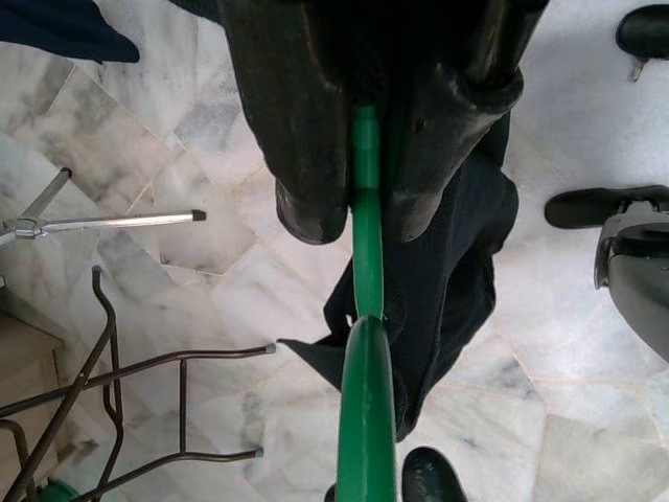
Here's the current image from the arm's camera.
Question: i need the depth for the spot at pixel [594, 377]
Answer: 802 millimetres

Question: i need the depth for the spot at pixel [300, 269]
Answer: 965 millimetres

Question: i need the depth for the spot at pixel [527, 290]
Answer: 793 millimetres

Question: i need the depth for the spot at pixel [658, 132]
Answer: 634 millimetres

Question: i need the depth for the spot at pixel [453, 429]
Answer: 986 millimetres

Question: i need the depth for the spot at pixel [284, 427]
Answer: 1168 millimetres

